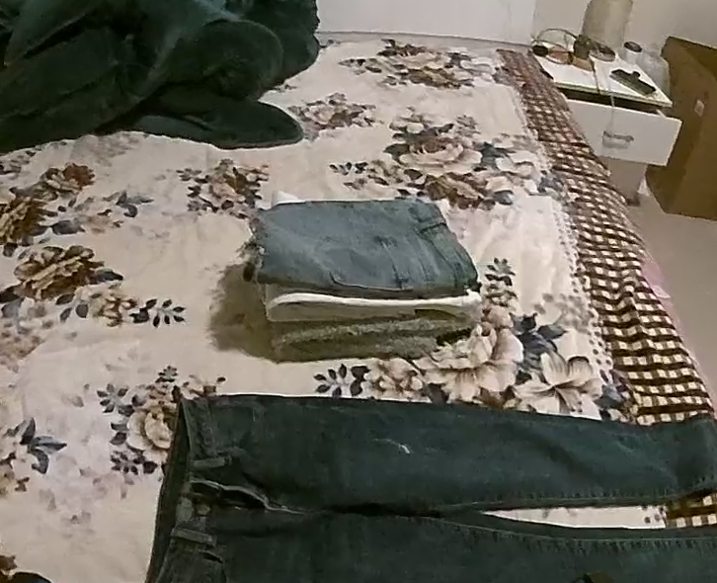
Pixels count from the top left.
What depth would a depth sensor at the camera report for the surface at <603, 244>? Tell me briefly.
1.11 metres from the camera.

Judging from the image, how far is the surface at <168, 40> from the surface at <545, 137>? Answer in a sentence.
It comes to 0.90 metres.

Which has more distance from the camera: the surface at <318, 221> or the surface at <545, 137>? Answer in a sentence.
That would be the surface at <545, 137>.

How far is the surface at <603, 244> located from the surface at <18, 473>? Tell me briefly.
roughly 1.08 metres

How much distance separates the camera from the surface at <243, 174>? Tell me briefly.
About 1.21 metres from the camera.

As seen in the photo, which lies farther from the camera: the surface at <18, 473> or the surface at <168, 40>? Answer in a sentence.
The surface at <168, 40> is further.

